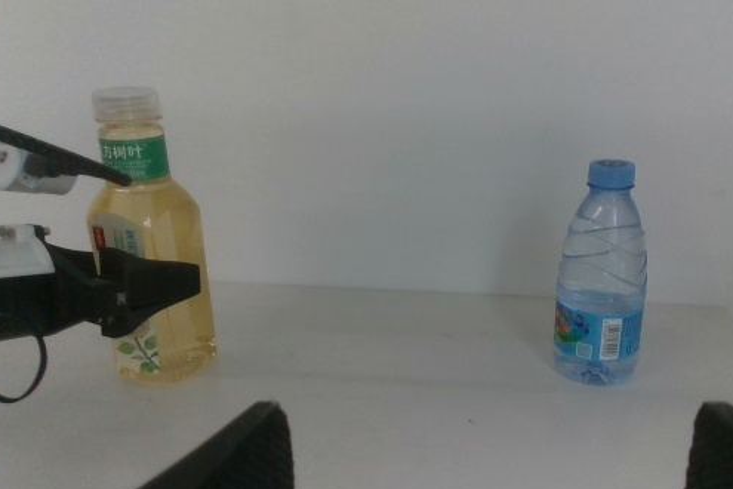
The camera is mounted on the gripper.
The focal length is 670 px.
Looking at the image, how far left or right of the fingertips is the yellow tea bottle located at [144, 221]? Round it. Use a full sentence.
Answer: The left-right offset of the yellow tea bottle located at [144, 221] with respect to the end effector is 21 cm left.
Quick one: depth of the yellow tea bottle located at [144, 221]? Round it. Use a full sentence.
Answer: The camera sees the yellow tea bottle located at [144, 221] at a depth of 44 cm.
